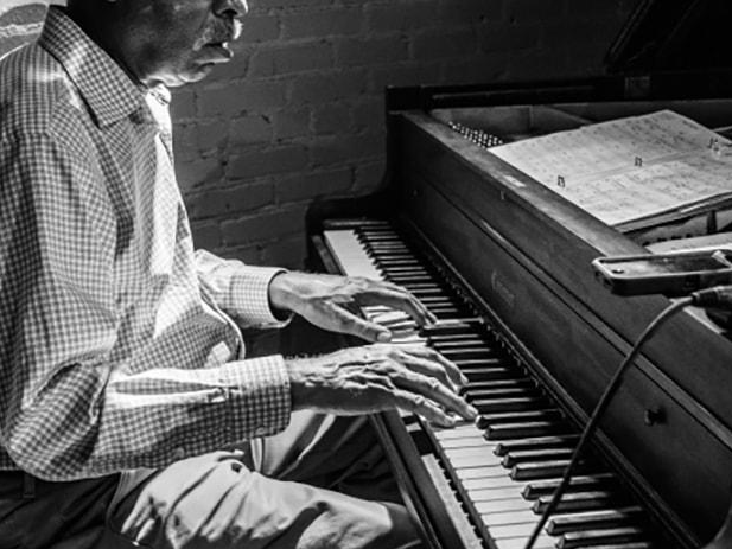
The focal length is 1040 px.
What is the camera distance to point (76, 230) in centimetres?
148

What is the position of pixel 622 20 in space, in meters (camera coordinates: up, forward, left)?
(0.87, 3.67, -0.88)

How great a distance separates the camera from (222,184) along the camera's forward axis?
2931 mm

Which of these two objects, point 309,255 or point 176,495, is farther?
point 309,255

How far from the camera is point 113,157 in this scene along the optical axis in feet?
5.47

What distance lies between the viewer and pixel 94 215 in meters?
1.52

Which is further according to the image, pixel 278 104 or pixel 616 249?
pixel 278 104

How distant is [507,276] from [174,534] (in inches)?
28.9

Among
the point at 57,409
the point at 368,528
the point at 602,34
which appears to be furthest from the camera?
the point at 602,34

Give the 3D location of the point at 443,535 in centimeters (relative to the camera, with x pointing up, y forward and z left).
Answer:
(-35, 142, -10)

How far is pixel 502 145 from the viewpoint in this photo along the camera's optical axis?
224 cm

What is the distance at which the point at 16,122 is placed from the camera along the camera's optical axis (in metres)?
1.48

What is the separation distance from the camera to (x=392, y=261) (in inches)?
93.4

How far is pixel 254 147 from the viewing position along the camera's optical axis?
2979mm

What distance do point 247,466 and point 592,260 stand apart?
2.93 ft

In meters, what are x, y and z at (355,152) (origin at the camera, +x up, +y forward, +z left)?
(0.37, 3.19, 0.03)

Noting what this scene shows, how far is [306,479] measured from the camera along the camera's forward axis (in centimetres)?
224

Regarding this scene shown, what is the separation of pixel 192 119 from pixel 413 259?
0.82 meters

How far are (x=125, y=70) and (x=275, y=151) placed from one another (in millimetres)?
1280

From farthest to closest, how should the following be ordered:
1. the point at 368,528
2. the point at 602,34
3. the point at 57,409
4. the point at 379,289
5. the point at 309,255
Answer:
1. the point at 602,34
2. the point at 309,255
3. the point at 379,289
4. the point at 368,528
5. the point at 57,409

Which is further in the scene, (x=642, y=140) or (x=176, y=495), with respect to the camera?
(x=642, y=140)

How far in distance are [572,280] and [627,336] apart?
18 centimetres

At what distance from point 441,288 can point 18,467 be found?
953 millimetres
